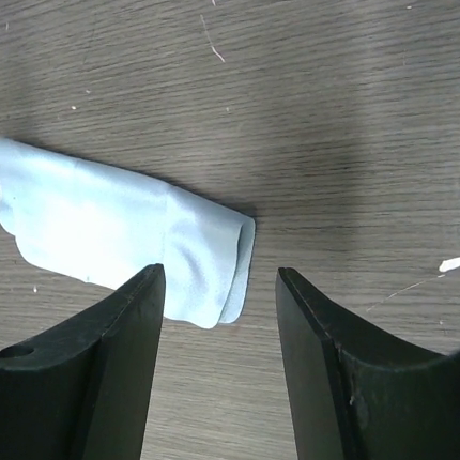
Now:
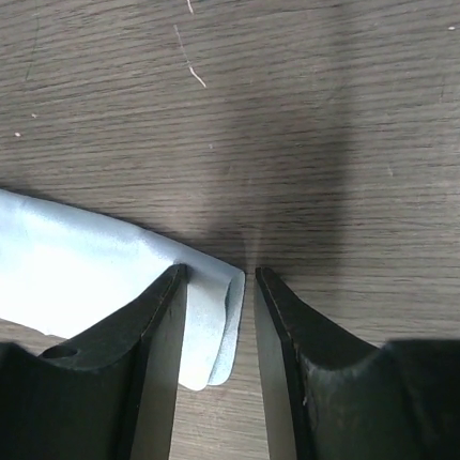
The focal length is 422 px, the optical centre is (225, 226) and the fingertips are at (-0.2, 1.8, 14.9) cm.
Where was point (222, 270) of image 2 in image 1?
[235, 219]
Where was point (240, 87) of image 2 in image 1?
[250, 60]
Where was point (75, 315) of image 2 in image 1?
[112, 262]
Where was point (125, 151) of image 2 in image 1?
[159, 117]
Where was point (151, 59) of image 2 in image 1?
[182, 42]
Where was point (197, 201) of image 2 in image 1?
[216, 156]
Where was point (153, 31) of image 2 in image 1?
[184, 20]
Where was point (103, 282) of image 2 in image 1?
[136, 233]
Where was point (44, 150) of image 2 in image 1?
[94, 119]
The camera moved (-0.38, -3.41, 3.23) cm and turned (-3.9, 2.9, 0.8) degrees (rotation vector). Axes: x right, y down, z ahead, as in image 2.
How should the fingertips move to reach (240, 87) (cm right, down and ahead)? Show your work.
In image 1: (250, 60)
Lens distortion: small
Without the rotation = (250, 60) rotated by (3.9, -2.9, -0.8) degrees = (226, 26)
Parallax in y = 26 − 87 = -61 px
Pixels from centre = 26 − 226 = -200 px
Depth = (focal length × move down − pixels from centre × move ahead) ÷ parallax = (422 × (-3.41) − (-200) × 3.23) ÷ (-61) = (-1439.02 − (-646)) ÷ (-61) = -793.02 ÷ (-61) = 13.0 cm
Right of the camera = (x − centre x) × depth ÷ focal length = (240 − 225) × 13.0 ÷ 422 = 0.5 cm
Down from the camera = (y − centre y) × depth ÷ focal length = (87 − 226) × 13.0 ÷ 422 = -4.3 cm
Offset = (right, down, depth) − fingertips = (0.5, -4.3, 13.0) − (-0.2, 1.8, 14.9) = (0.7, -6.1, -1.9) cm
Between the fingers? no
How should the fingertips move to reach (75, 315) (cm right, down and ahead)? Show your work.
In image 1: (112, 262)
Lens distortion: small
Without the rotation = (112, 262) rotated by (3.9, -2.9, -0.8) degrees = (90, 235)
Parallax in y = 235 − 315 = -80 px
Pixels from centre = 235 − 226 = 9 px
Depth = (focal length × move down − pixels from centre × move ahead) ÷ parallax = (422 × (-3.41) − 9 × 3.23) ÷ (-80) = (-1439.02 − 29.07) ÷ (-80) = -1468.09 ÷ (-80) = 18.4 cm
Right of the camera = (x − centre x) × depth ÷ focal length = (75 − 225) × 18.4 ÷ 422 = -6.5 cm
Down from the camera = (y − centre y) × depth ÷ focal length = (315 − 226) × 18.4 ÷ 422 = 3.9 cm
Offset = (right, down, depth) − fingertips = (-6.5, 3.9, 18.4) − (-0.2, 1.8, 14.9) = (-6.3, 2.1, 3.5) cm
Between the fingers? no
